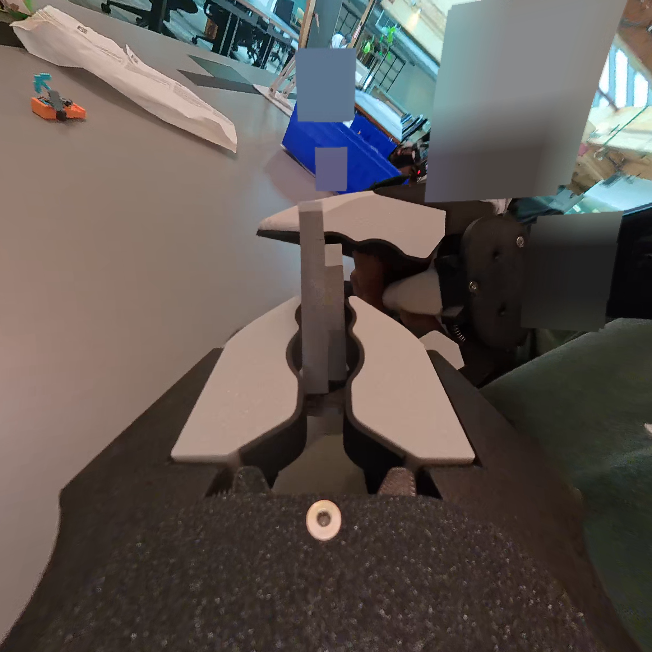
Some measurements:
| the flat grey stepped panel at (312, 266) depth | 9.2 cm |
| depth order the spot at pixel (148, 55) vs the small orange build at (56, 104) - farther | the spot at pixel (148, 55) |
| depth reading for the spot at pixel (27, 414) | 14.1 cm |
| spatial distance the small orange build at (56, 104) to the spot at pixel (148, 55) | 44.6 cm |
